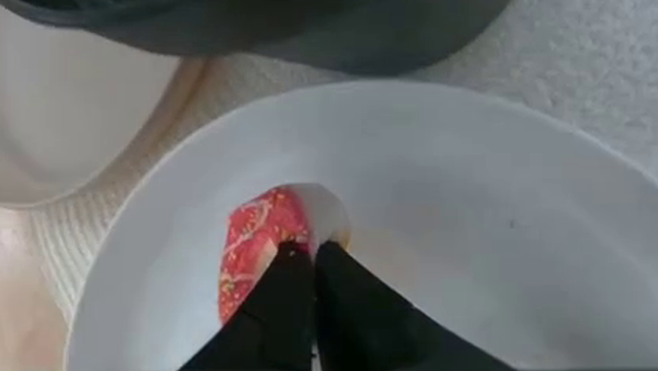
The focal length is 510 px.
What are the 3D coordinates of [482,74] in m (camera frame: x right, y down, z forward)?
(0.040, -0.029, 0.139)

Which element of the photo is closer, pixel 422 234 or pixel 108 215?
pixel 422 234

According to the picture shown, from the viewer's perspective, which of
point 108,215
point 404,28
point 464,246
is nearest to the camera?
point 404,28

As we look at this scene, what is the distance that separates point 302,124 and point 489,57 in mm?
52

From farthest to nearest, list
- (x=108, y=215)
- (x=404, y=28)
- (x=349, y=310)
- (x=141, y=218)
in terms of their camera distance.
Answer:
1. (x=108, y=215)
2. (x=141, y=218)
3. (x=404, y=28)
4. (x=349, y=310)

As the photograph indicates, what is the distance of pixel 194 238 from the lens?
0.538 ft

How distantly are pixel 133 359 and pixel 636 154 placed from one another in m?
0.160

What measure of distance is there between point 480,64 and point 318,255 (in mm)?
76

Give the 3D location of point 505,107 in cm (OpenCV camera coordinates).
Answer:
(4.0, -1.8, 12.1)

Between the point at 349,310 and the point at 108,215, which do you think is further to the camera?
the point at 108,215

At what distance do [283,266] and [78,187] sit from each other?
12.2 centimetres

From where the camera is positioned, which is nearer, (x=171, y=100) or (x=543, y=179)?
(x=543, y=179)

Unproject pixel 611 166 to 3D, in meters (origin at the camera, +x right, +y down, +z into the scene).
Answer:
(0.058, -0.004, 0.113)

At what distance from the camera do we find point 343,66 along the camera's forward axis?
140 millimetres

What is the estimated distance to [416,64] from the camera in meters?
0.139

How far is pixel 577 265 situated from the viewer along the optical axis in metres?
0.121

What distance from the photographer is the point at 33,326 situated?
0.209 meters

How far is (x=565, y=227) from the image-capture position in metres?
0.122

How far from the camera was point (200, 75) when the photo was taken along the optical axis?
17.8 cm

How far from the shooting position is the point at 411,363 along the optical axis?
0.060 metres

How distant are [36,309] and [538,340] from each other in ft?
0.646

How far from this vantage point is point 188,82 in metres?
0.171

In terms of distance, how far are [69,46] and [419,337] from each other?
0.209 m
